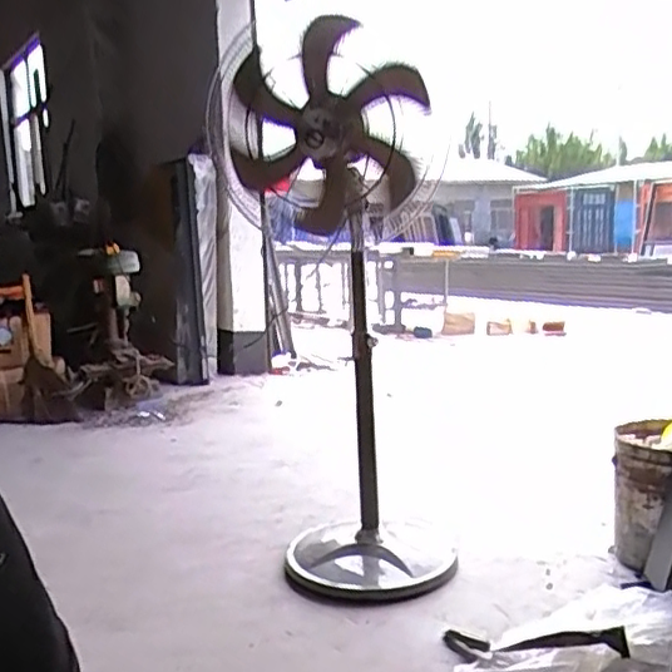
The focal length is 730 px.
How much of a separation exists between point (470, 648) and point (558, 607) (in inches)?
10.56

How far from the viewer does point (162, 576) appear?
79.70 inches

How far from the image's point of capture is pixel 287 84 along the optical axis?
1.612 metres

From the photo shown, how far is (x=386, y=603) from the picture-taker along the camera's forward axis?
1709mm

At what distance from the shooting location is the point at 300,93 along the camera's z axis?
158.8cm

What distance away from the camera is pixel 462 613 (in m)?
1.729

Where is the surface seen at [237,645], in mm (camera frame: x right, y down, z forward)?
(-214, 671, 1587)

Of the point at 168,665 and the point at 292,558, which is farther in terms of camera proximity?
the point at 292,558

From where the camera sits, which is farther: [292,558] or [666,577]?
[292,558]

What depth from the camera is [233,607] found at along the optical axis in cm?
175.6

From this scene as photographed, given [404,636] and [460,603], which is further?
[460,603]

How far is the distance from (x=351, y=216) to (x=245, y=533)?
95.3 centimetres

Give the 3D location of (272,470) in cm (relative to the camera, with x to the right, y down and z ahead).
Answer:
(-23.0, 49.0, 266.6)

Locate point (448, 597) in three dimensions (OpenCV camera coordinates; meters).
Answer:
(0.274, 0.638, 1.789)

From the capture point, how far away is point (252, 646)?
1570 mm

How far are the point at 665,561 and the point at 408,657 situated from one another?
0.667m

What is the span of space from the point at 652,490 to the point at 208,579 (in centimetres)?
113.3

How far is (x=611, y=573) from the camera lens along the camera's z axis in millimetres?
1832

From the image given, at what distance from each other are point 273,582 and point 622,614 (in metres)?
0.810

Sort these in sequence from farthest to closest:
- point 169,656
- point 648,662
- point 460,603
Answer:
point 460,603, point 169,656, point 648,662

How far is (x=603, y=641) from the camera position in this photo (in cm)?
144.6

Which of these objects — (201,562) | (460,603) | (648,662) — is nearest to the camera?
(648,662)

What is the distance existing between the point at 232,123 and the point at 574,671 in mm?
1341
